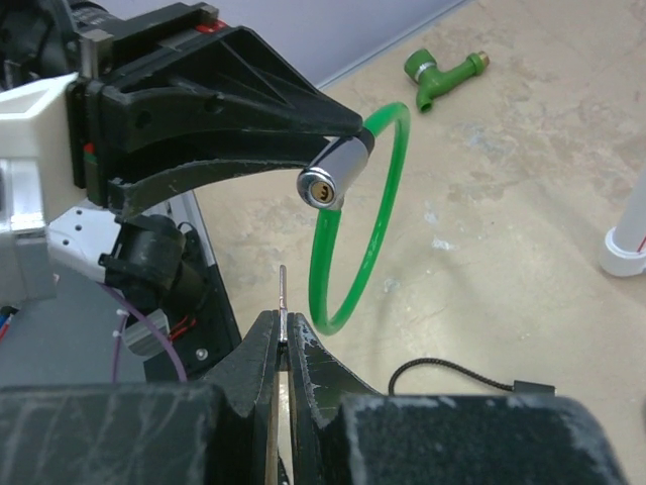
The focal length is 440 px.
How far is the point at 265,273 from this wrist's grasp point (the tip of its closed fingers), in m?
0.40

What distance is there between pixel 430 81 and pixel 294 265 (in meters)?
0.29

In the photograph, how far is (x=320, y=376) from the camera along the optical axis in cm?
8.7

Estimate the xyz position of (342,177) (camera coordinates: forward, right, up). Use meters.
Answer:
(0.199, 0.008, 0.029)

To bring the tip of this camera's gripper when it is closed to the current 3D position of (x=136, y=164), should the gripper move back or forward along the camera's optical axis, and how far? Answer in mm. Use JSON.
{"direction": "forward", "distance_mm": 36}

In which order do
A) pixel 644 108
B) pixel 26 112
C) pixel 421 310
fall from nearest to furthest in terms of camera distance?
pixel 26 112 < pixel 421 310 < pixel 644 108

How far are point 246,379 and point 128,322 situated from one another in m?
0.54

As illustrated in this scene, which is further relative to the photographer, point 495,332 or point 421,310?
point 421,310

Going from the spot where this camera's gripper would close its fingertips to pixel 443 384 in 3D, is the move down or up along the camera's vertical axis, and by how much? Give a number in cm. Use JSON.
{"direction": "down", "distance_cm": 10.4}

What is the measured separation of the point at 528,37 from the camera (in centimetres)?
59.0

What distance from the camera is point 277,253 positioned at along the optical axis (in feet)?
1.80

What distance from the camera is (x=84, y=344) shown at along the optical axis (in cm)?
57.0

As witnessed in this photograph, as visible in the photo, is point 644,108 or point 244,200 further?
point 244,200

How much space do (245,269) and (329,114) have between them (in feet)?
1.20

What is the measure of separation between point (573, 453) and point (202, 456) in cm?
2.6

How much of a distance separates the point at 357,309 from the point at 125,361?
30.3 centimetres

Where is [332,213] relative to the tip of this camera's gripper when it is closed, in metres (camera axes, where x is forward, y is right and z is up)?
(0.081, 0.017, 0.043)

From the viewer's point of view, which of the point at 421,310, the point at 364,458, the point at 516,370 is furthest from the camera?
the point at 421,310

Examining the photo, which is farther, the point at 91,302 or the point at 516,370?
the point at 91,302

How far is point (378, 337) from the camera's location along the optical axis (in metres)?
0.46

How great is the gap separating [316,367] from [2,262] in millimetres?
111

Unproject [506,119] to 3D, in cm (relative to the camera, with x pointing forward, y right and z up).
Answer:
(53.8, 21.7, 14.6)

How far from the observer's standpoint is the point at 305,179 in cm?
19.9

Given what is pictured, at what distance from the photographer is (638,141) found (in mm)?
472

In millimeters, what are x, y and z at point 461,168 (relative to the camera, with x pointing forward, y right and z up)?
(525, 161, 86)

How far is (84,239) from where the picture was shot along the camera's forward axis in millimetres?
409

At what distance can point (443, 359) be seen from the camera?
1.396ft
